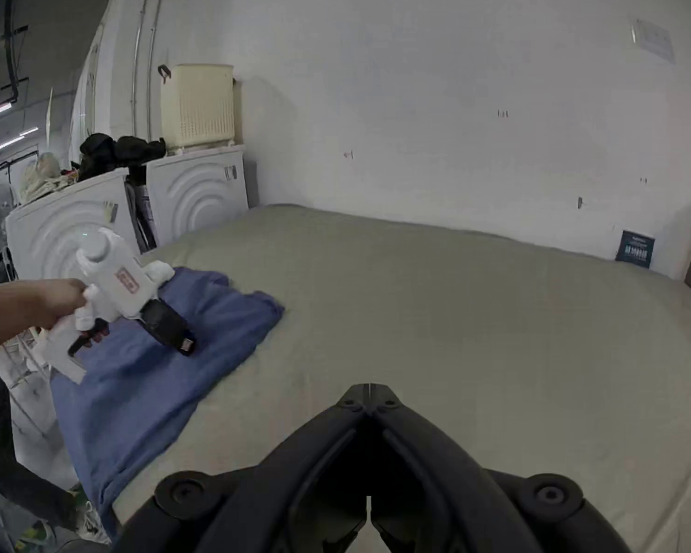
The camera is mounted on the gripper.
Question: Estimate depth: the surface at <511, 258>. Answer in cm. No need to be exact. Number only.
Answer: 67

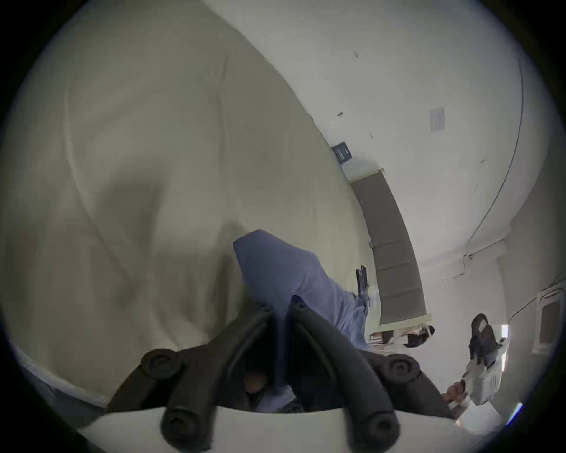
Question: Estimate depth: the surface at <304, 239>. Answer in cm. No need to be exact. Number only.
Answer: 29

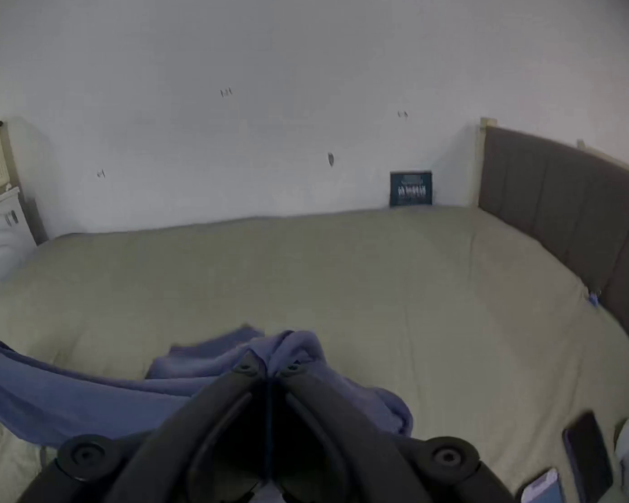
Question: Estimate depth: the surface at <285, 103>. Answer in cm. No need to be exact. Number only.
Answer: 77

